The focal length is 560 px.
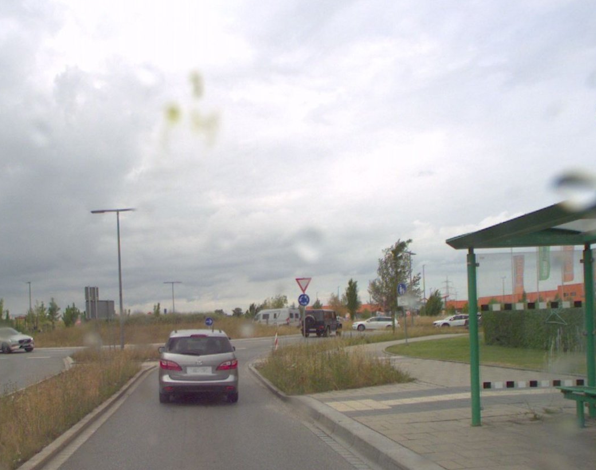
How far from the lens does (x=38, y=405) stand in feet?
26.4

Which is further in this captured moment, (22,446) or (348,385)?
(348,385)

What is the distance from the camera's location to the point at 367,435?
701 cm

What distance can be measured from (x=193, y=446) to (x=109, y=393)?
18.0ft

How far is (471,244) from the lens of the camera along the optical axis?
7.70 m

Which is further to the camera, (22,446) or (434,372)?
(434,372)

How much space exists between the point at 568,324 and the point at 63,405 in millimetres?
16196

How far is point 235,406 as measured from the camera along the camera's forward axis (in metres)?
11.0

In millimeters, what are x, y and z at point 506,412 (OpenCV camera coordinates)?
(2821, 2489, 8241)

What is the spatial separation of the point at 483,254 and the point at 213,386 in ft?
18.9

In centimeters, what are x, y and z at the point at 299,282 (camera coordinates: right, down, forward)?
(-15, 235, 2776)

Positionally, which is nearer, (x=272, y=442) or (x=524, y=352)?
(x=272, y=442)

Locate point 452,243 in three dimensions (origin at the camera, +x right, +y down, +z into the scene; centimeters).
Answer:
(189, 17, 787)

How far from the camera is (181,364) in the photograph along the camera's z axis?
11.0m

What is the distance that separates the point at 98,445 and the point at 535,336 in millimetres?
17764

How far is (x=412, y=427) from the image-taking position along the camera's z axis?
7.40 metres

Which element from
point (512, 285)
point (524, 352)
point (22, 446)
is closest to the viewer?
point (22, 446)

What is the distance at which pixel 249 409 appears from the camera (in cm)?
1062

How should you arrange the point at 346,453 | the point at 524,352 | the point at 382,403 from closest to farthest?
the point at 346,453 < the point at 382,403 < the point at 524,352

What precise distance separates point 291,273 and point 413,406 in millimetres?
18388

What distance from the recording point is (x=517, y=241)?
792 centimetres

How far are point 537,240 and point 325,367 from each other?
8.20 metres

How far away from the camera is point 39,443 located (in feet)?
20.2
